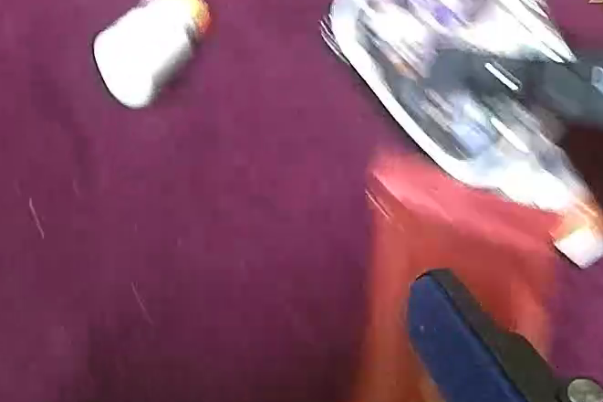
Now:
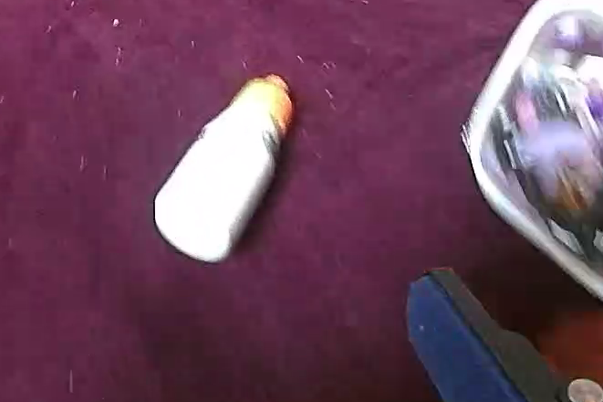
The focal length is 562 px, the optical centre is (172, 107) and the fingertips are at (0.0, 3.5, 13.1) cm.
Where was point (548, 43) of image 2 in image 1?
out of view
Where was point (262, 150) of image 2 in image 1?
[183, 34]
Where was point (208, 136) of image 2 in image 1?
[140, 8]
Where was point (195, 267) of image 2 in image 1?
[123, 107]
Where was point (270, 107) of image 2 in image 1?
[193, 12]
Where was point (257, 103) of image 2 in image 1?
[183, 4]
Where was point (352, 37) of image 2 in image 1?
out of view
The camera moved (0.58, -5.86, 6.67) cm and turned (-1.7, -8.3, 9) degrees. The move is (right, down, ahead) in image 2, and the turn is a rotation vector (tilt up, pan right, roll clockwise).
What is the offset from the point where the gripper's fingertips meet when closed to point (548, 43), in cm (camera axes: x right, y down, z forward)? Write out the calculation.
In image 1: out of view, so can't triangulate
Estimated depth ≈ 12.6 cm
Right of the camera ≈ 10.1 cm
Down from the camera ≈ -1.7 cm
Offset = (right, down, depth) − fingertips = (10.1, -1.7, 12.6) − (0.0, 3.5, 13.1) = (10.1, -5.2, -0.5) cm
Between the fingers? no
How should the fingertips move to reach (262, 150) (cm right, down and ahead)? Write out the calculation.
In image 1: (183, 34)
Lens distortion: small
Without the rotation = (183, 34) rotated by (1.7, 8.3, -9) degrees = (252, 9)
Disparity in y = 9 − 150 = -141 px
Pixels from centre = 9 − 107 = -98 px
Depth = (focal length × move down − pixels from centre × move ahead) ÷ disparity = (562 × (-5.86) − (-98) × 6.67) ÷ (-141) = (-3293.32 − (-653.66)) ÷ (-141) = -2639.66 ÷ (-141) = 18.7 cm
Right of the camera = (x − centre x) × depth ÷ focal length = (262 − 172) × 18.7 ÷ 562 = 3.0 cm
Down from the camera = (y − centre y) × depth ÷ focal length = (150 − 107) × 18.7 ÷ 562 = 1.4 cm
Offset = (right, down, depth) − fingertips = (3.0, 1.4, 18.7) − (0.0, 3.5, 13.1) = (3.0, -2.1, 5.6) cm
Between the fingers? no
